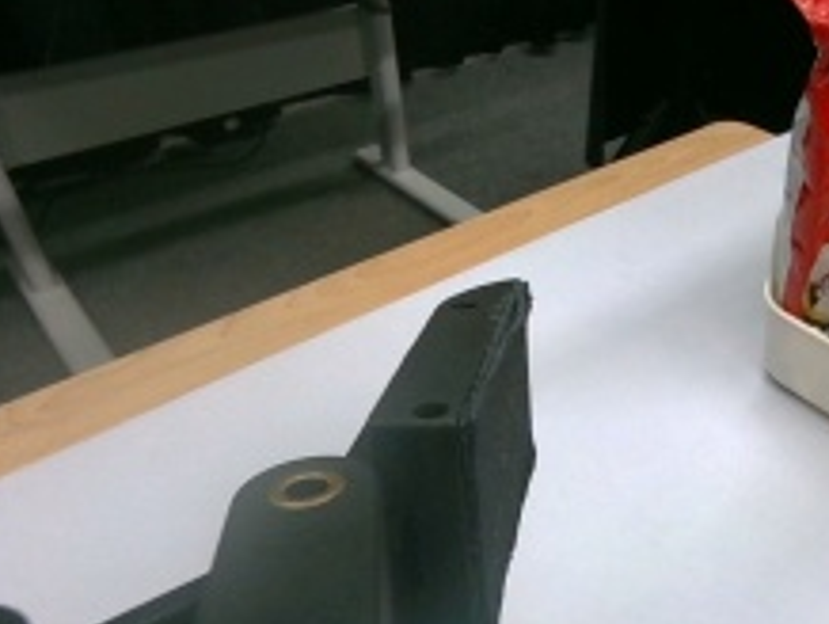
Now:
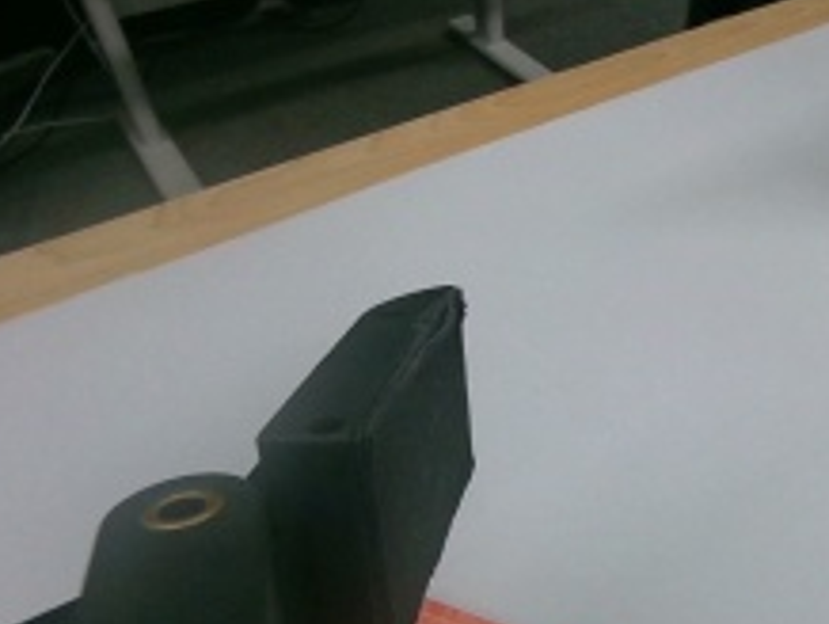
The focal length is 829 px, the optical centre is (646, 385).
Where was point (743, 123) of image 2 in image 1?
[600, 285]
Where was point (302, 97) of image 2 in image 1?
[205, 233]
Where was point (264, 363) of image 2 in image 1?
[73, 599]
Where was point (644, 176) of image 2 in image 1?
hidden
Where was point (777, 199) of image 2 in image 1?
[631, 366]
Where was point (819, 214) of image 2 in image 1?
[672, 380]
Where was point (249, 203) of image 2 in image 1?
[83, 405]
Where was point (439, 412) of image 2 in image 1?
on the gripper
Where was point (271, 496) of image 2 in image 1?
on the gripper
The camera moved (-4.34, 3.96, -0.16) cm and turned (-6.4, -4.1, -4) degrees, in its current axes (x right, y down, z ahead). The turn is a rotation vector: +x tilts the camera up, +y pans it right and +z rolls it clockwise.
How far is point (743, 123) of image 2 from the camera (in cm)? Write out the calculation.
Same point in image 1: (600, 285)
Lens distortion: small
With the camera's turn undone = (600, 285) rotated by (6.4, 4.1, 4) degrees = (670, 189)
Disparity in x = 670 − 743 = -73 px
Pixels from centre = 670 − 646 = 24 px
Depth = (focal length × move right − pixels from centre × move ahead) ÷ disparity = (829 × (-4.34) − 24 × (-0.16)) ÷ (-73) = (-3597.86 − (-3.84)) ÷ (-73) = -3594.02 ÷ (-73) = 49.2 cm
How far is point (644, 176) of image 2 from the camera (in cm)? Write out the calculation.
Same point in image 1: hidden, so can't triangulate
Depth ≈ 44.3 cm
